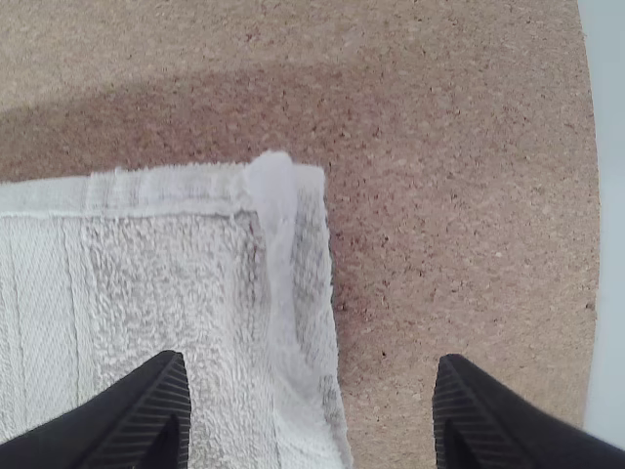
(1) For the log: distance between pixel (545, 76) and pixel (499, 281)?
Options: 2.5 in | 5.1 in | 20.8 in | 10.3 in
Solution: 2.5 in
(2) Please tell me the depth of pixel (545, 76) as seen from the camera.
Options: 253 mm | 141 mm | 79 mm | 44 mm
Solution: 141 mm
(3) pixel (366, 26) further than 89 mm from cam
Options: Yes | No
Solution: Yes
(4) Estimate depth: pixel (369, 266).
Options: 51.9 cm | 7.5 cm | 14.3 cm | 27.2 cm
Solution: 14.3 cm
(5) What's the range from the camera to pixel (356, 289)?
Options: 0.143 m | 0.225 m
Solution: 0.143 m
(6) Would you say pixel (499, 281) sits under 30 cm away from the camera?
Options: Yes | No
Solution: Yes
